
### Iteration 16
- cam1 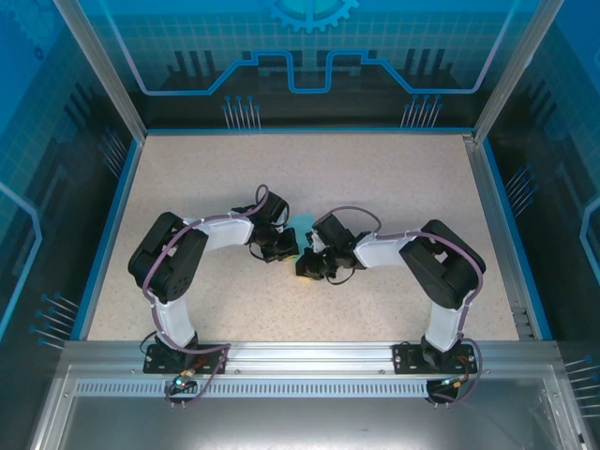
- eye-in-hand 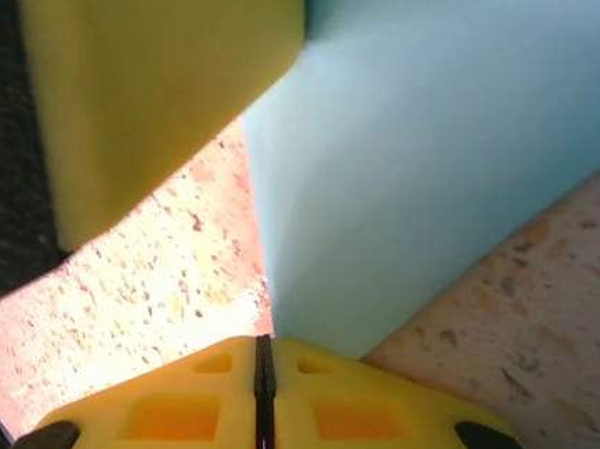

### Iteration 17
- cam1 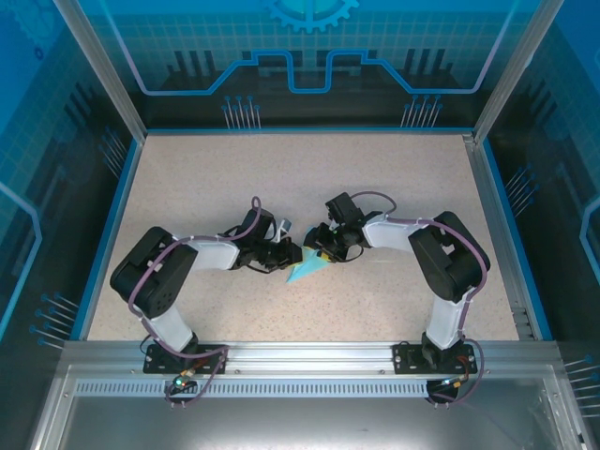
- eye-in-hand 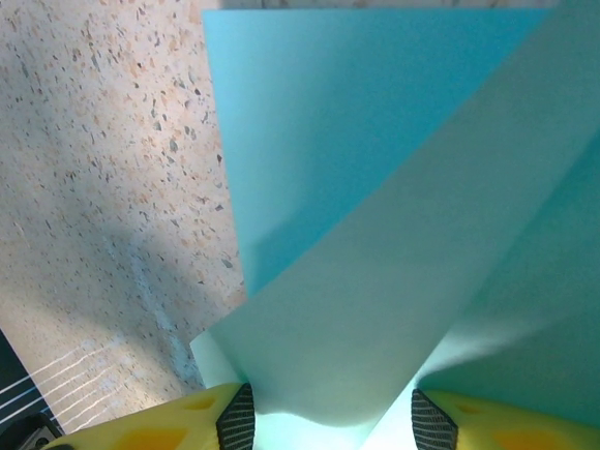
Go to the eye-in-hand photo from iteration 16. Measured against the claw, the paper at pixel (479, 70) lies right.
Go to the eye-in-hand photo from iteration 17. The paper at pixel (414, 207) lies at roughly 69 millimeters from the camera.
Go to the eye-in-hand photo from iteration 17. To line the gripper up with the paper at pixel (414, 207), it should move 13 millimeters right and 49 millimeters up.
